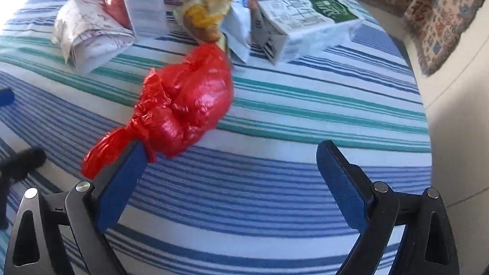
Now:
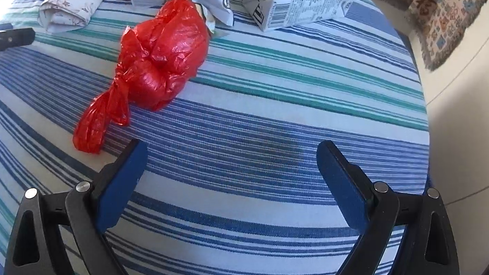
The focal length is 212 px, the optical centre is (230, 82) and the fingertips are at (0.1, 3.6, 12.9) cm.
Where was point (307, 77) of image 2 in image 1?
[321, 114]
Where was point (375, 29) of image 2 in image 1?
[379, 51]
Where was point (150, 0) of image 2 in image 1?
[154, 29]
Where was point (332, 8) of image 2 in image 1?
[340, 35]
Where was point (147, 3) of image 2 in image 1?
[151, 33]
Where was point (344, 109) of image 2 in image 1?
[355, 143]
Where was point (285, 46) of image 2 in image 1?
[299, 81]
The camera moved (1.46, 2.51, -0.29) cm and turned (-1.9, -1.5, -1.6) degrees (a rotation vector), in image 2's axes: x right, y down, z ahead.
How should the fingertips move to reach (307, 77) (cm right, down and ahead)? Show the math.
In image 1: (321, 114)
Lens distortion: too large to triangulate
Depth by eye: about 15.2 cm
Right of the camera: about 5.8 cm
Down from the camera: about -0.4 cm
Offset = (right, down, depth) - fingertips = (5.8, -0.4, 15.2) - (0.1, 3.6, 12.9) = (5.7, -4.0, 2.3) cm
Between the fingers? no
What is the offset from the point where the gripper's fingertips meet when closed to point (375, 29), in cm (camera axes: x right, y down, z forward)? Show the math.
In image 1: (379, 51)
Lens distortion: too large to triangulate
Depth by eye: about 20.4 cm
Right of the camera: about 17.2 cm
Down from the camera: about -6.3 cm
Offset = (right, down, depth) - fingertips = (17.2, -6.3, 20.4) - (0.1, 3.6, 12.9) = (17.1, -9.9, 7.5) cm
Between the fingers? no
